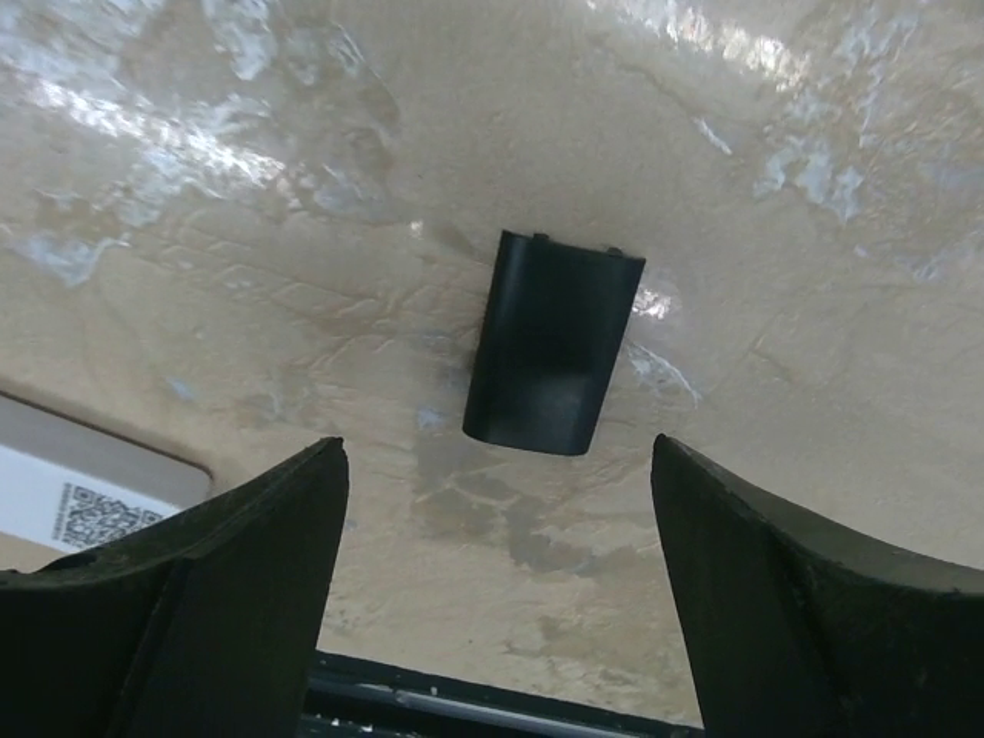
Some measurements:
Compared with the fingertips, the QR label sits off to the side by 12.2 cm left.
The depth of the QR label is 18.0 cm.
